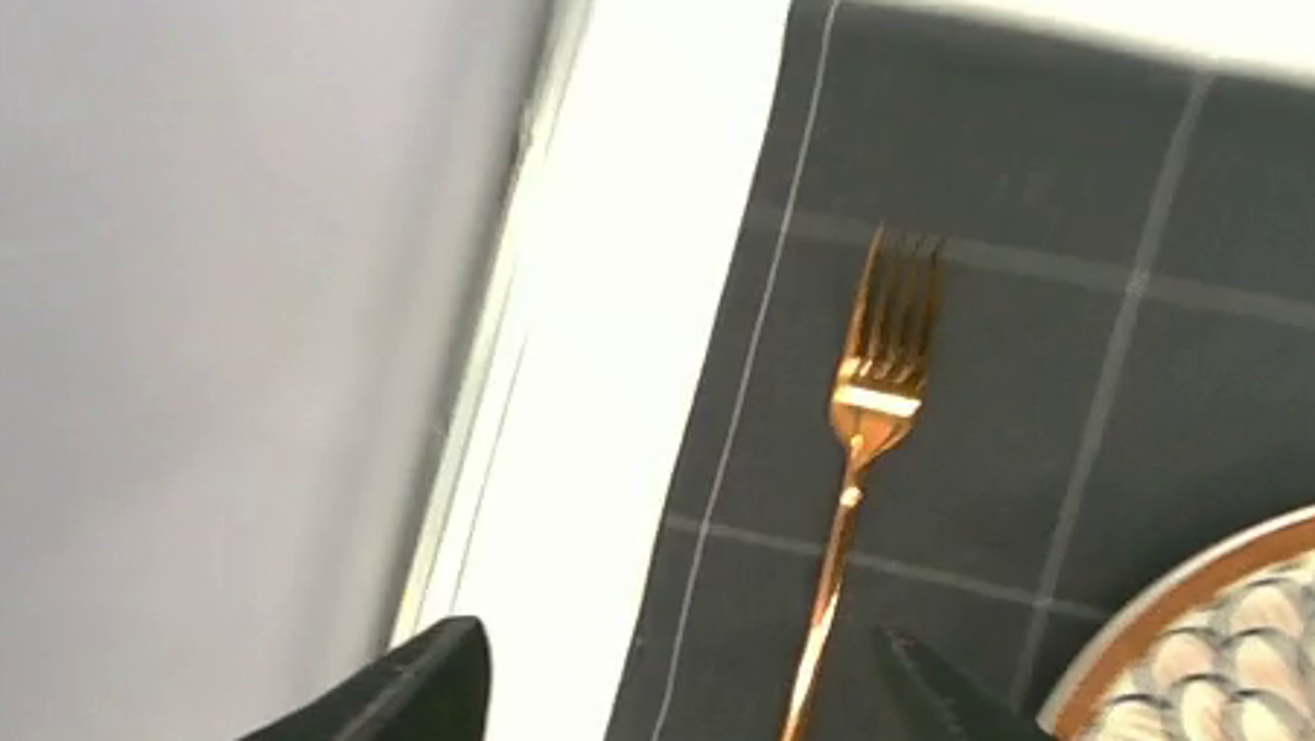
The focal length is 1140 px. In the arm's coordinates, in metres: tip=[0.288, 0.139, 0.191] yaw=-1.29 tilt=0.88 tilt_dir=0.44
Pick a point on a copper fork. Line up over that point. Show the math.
Copper fork: at (882, 377)
Going straight down, the gripper lands at: (814, 561)
Gap right in the image ≈ 0.019 m
Gap up in the image ≈ 0.051 m
Image right, in the arm's axes = (cos(yaw), sin(yaw)) = (cos(-1.29), sin(-1.29)) = (0.277, -0.961)
Image up, in the arm's axes = (-sin(yaw), cos(yaw)) = (0.961, 0.277)
Move = gap right × image right + gap up × image up = 0.019 × (0.277, -0.961) + 0.051 × (0.961, 0.277) = (0.054, -0.004) m
Target = tip + move = (0.288, 0.139) + (0.054, -0.004) = (0.342, 0.135) m
Distance to move = √(0.054² + (-0.004)²) = 0.054 m
Lined up to begin with (within 0.02 m)? 0.054 ≥ 0.02, so no
